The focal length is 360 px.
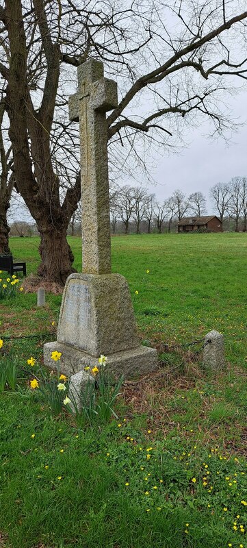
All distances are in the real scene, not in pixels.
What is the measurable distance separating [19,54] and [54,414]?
837 centimetres

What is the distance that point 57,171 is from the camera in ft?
26.8

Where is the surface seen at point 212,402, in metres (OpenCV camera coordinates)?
(0.87, 1.26, 3.57)

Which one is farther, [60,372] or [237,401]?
[60,372]

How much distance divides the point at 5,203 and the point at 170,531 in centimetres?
1893

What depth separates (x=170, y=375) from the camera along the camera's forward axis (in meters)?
4.09

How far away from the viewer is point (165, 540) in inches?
77.6

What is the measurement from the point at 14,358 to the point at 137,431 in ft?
6.58

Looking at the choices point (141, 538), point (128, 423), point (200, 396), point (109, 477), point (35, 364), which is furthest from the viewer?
point (35, 364)

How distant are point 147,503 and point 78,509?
1.38ft

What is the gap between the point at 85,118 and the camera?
13.9 ft

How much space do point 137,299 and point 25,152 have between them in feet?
15.4

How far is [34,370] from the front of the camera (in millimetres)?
4285

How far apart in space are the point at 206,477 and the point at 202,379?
173 cm

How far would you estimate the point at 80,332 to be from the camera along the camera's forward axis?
418cm

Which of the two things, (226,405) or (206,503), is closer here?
(206,503)

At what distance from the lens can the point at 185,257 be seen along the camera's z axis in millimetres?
20688

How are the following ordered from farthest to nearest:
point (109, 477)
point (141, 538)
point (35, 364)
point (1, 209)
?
point (1, 209) → point (35, 364) → point (109, 477) → point (141, 538)

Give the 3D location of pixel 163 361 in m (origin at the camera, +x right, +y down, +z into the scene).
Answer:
(0.49, 1.08, 4.49)

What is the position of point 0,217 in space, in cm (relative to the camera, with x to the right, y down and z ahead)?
(-627, -288, 1852)

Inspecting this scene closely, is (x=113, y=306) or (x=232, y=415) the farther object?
(x=113, y=306)

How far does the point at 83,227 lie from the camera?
14.2ft

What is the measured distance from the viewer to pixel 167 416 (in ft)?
10.8
